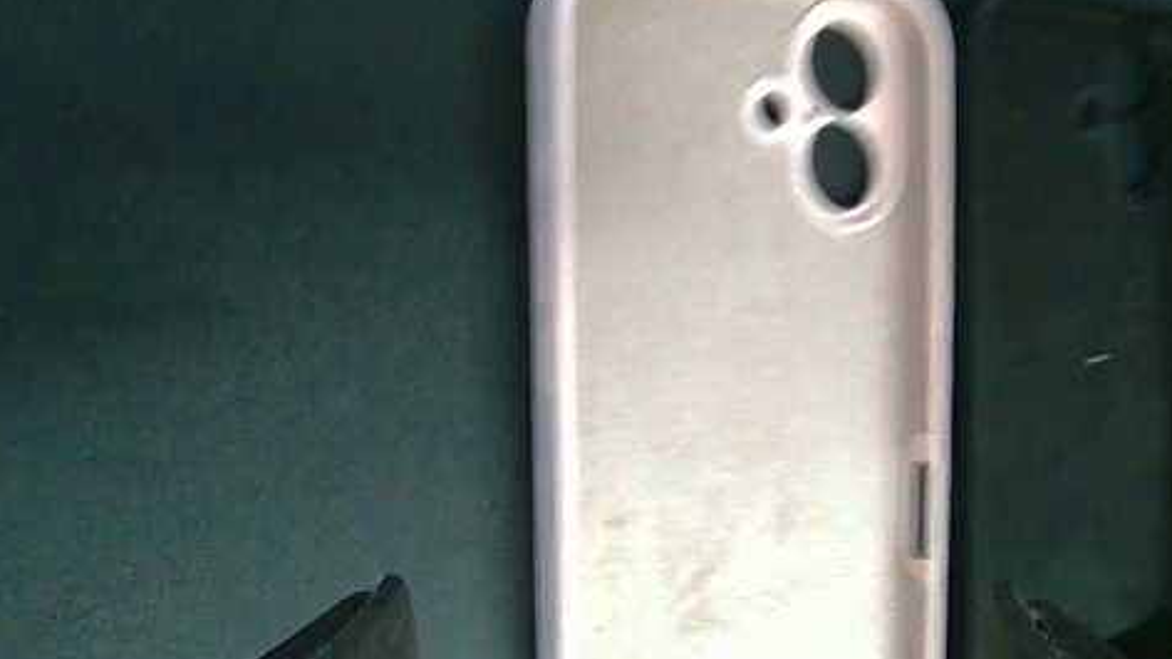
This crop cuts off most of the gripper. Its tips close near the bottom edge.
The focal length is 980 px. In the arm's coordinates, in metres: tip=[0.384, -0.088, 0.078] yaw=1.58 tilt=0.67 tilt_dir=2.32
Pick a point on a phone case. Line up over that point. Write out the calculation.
Phone case: at (744, 333)
Spot straight below the gripper: (496, 514)
Error right in the image ≈ 0.042 m
Error up in the image ≈ 0.028 m
Image right, in the arm's axes = (cos(yaw), sin(yaw)) = (cos(1.58), sin(1.58)) = (-0.009, 1.000)
Image up, in the arm's axes = (-sin(yaw), cos(yaw)) = (-1.000, -0.009)
Move = error right × image right + error up × image up = 0.042 × (-0.009, 1.000) + 0.028 × (-1.000, -0.009) = (-0.028, 0.042) m
Goal = tip + move = (0.384, -0.088) + (-0.028, 0.042) = (0.356, -0.046) m
Length of the move = √((-0.028)² + 0.042²) = 0.050 m
Lined up to begin with (within 0.02 m)? 0.050 ≥ 0.02, so no
